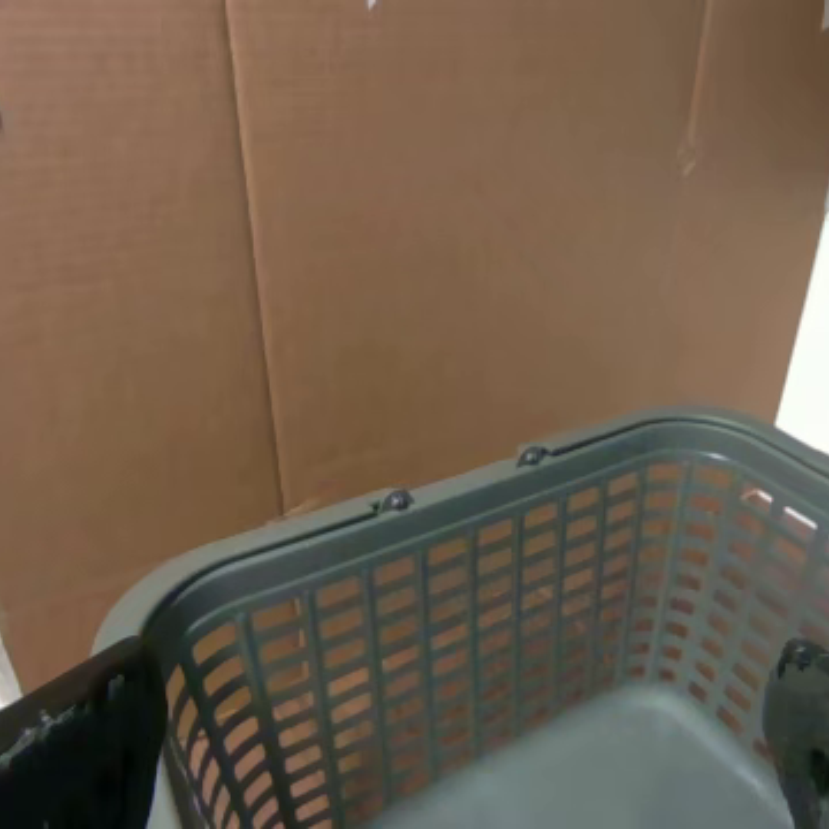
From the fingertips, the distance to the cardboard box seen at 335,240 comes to 417 mm.
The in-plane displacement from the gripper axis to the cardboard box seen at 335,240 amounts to 81 mm left and 38 mm down.
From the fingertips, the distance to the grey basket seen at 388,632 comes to 355 mm.
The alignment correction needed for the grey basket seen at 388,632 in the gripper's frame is 43 mm left and 232 mm down.
